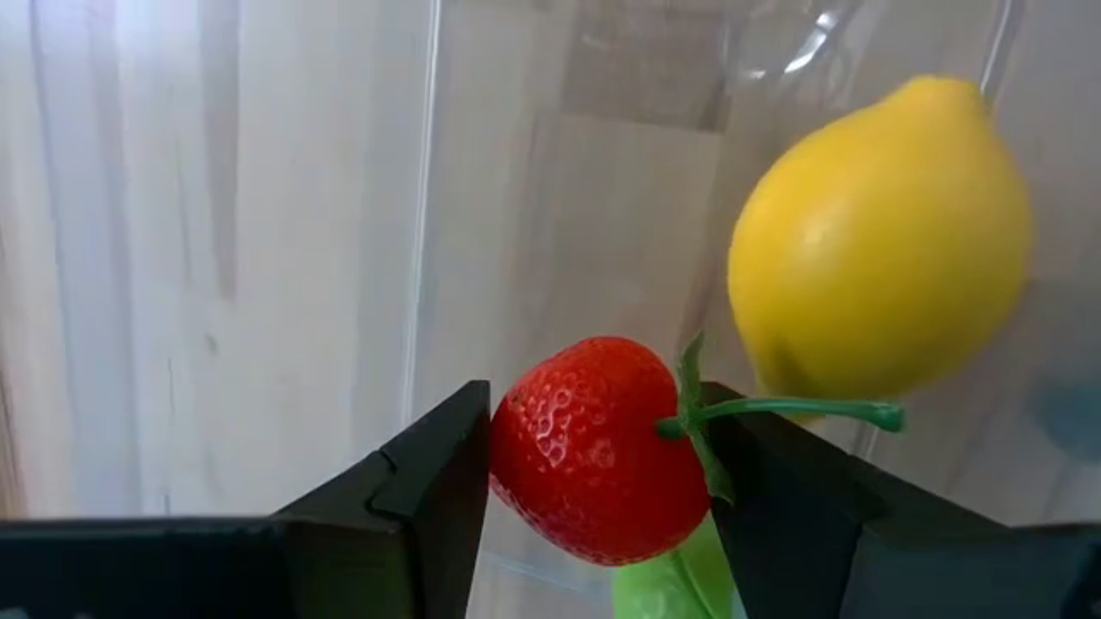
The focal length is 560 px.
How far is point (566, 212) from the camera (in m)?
0.137
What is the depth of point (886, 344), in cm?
8.0
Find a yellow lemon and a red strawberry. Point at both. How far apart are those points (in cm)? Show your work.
Yellow lemon: pixel (878, 241), depth ≈ 7.7 cm
Red strawberry: pixel (585, 456), depth ≈ 8.5 cm
Offset across the image ≈ 5.1 cm
Depth offset = 8.5 - 7.7 = 0.8 cm
Distance = √(offset across the image² + depth offset²) = √(5.1² + 0.8²) = 5.2 cm
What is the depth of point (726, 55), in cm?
11.9
